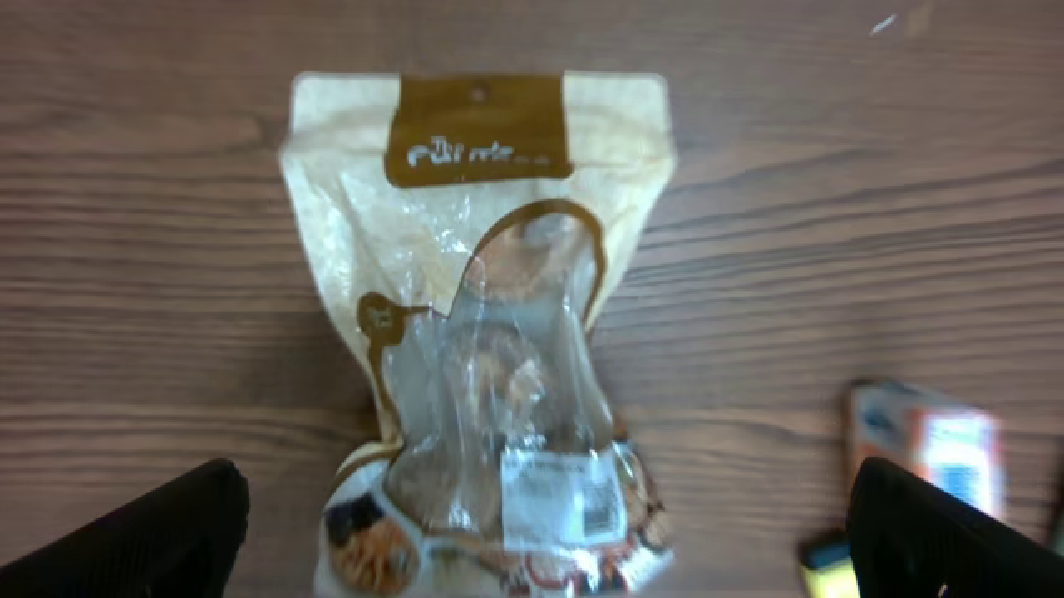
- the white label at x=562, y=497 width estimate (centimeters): 5
